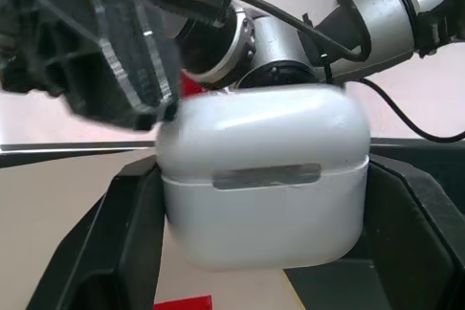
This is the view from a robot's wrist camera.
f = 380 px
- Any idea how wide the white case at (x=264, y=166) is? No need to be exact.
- 46 mm.
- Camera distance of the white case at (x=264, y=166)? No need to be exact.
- 83 mm.
